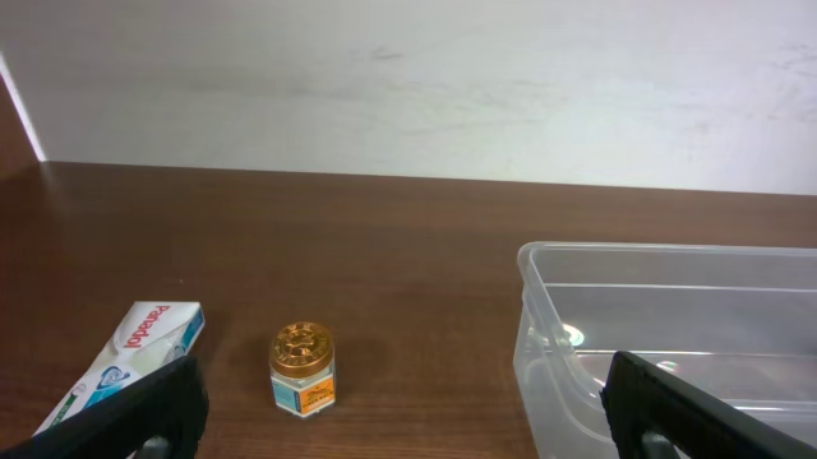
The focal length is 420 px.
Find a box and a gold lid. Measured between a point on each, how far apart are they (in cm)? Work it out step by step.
Box: at (160, 327), depth ≈ 29.2 cm
Gold lid: at (301, 351), depth ≈ 25.8 cm
Offset in the image plane ≈ 11.1 cm
Depth offset = 29.2 - 25.8 = 3.4 cm
Total distance = √(offset in the image plane² + depth offset²) = √(11.1² + 3.4²) = 11.6 cm
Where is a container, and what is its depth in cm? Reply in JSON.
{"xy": [707, 307], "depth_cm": 30.9}
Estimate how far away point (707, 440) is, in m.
0.064
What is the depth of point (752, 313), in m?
0.313
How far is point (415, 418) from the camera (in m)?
0.276
